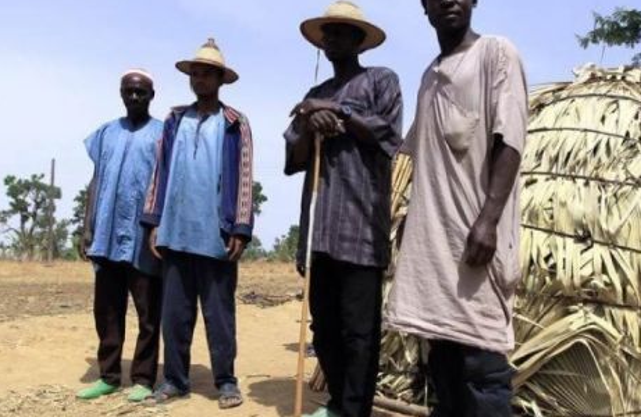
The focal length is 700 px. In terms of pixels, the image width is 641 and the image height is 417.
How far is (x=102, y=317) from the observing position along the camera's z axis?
167 inches

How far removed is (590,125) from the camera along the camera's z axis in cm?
357

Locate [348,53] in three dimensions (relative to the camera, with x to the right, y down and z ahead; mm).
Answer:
(131, -719, 3253)

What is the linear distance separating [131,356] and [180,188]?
2.26 meters

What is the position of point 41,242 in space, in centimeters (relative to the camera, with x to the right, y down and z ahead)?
(-1051, 129, 2662)

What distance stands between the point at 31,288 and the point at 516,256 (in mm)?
10315

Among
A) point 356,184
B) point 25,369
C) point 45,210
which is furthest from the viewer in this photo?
point 45,210

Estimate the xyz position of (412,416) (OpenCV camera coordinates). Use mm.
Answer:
(475, 1075, 3545)

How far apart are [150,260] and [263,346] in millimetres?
2250

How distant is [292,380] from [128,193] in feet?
5.13

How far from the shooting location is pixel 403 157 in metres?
4.47

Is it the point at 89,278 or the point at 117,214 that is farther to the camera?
the point at 89,278

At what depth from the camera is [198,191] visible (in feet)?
12.3

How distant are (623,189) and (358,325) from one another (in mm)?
1459

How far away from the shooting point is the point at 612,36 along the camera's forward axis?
12510mm

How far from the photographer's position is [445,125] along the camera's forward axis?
8.37 feet

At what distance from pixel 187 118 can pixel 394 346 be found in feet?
5.66

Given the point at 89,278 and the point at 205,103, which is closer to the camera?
the point at 205,103

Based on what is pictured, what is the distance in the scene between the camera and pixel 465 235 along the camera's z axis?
247cm

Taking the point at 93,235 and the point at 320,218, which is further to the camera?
the point at 93,235

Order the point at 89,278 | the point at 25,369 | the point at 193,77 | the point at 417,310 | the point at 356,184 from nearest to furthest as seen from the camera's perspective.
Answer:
the point at 417,310 < the point at 356,184 < the point at 193,77 < the point at 25,369 < the point at 89,278

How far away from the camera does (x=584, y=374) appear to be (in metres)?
3.14

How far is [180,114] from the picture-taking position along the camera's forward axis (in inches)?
156
